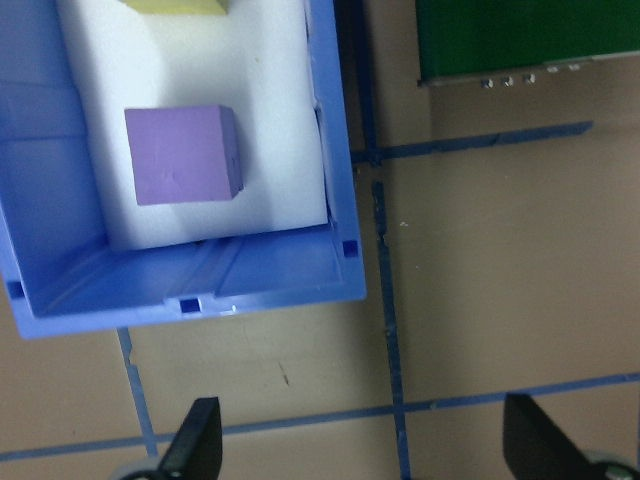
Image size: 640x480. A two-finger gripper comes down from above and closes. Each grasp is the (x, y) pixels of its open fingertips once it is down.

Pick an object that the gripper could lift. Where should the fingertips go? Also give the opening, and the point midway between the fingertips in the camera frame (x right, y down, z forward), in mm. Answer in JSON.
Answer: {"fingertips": [[173, 91], [206, 213]], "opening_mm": 85, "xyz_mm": [-92, -59, 320]}

